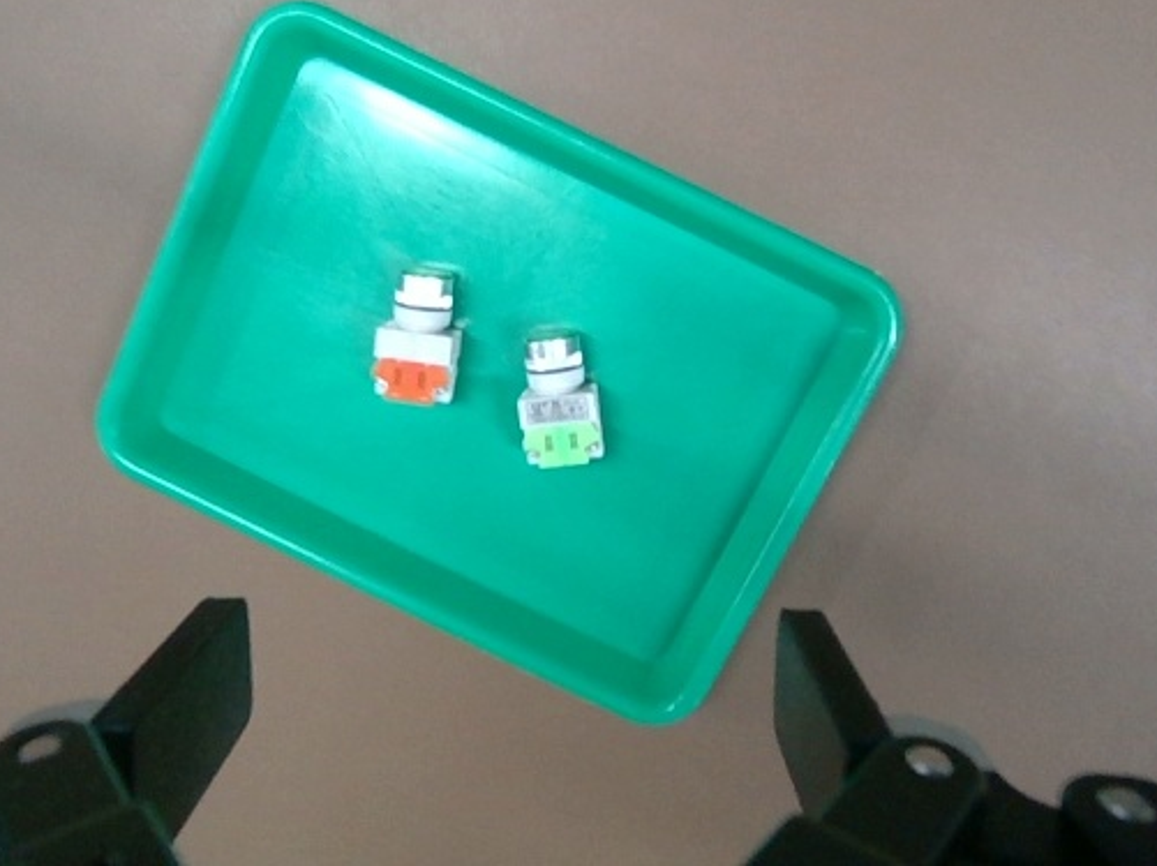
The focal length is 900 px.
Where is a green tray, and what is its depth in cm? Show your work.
Pixel: (703, 453)
Opposite edges: (174, 218), (802, 520)
Size in the image = √((802 − 174)² + (520 − 218)²) = 697 px
Physical size ≈ 33.5 cm
Depth = focal length × physical size ÷ size in the image = 900 × 33.5 ÷ 697 = 43.3 cm
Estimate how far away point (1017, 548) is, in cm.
45.4
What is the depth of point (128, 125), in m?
0.446
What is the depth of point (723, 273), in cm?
44.0
